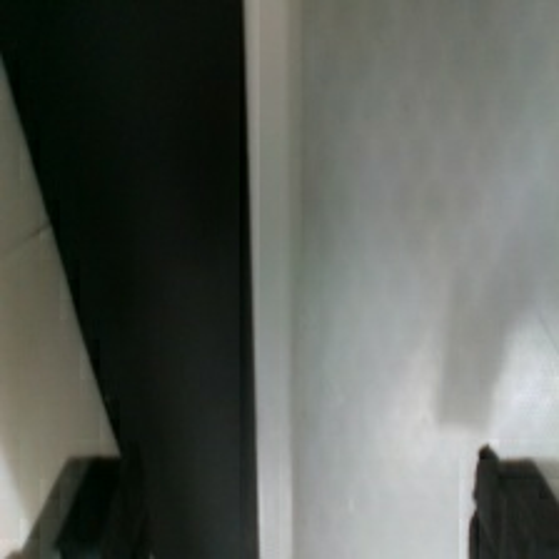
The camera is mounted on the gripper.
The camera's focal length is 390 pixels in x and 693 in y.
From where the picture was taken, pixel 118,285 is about 10.5 centimetres away.
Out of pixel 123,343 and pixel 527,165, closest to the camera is pixel 527,165.
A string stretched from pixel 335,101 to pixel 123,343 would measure 6.7 centimetres.
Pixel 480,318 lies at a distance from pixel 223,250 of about 6.2 centimetres.
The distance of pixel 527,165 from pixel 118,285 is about 9.9 centimetres.
